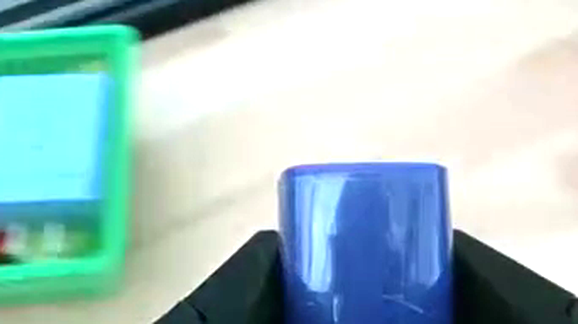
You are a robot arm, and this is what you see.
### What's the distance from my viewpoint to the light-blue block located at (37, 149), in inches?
8.2 inches

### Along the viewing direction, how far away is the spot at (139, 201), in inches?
10.2 inches

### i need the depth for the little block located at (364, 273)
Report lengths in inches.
3.4 inches

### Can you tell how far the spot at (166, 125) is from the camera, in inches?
11.2 inches

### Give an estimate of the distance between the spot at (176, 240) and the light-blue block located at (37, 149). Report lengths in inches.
2.9 inches

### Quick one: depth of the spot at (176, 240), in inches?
9.8 inches

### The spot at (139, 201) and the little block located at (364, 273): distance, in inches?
7.6 inches

